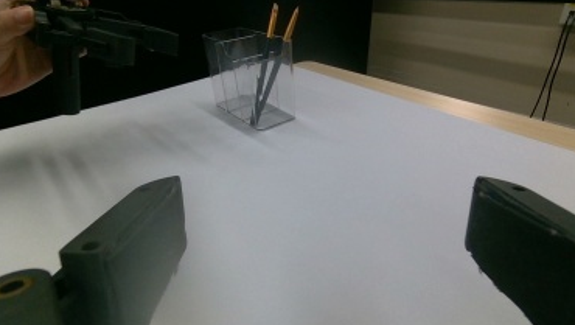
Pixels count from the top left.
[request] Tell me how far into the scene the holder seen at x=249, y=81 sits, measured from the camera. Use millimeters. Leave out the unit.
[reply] 406
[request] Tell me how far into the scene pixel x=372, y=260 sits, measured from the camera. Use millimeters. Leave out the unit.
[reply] 238
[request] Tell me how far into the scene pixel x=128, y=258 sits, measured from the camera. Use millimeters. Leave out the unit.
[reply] 68
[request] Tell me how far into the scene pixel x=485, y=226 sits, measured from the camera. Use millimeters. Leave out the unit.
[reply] 78
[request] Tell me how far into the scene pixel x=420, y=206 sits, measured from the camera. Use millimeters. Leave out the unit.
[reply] 284
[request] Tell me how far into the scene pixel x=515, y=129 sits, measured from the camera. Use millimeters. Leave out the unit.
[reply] 417
